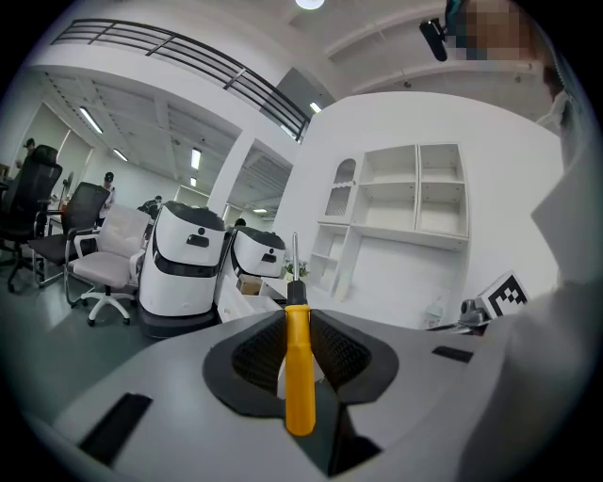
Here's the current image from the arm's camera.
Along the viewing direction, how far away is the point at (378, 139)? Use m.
About 1.18 metres.
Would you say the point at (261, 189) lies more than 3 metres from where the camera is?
Yes.
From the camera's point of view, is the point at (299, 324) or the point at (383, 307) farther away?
That's the point at (383, 307).
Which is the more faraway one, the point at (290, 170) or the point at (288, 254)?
the point at (290, 170)
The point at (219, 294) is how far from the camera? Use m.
Somewhere near 1.20 metres.
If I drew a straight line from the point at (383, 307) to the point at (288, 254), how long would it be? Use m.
The distance is about 1.15 metres.
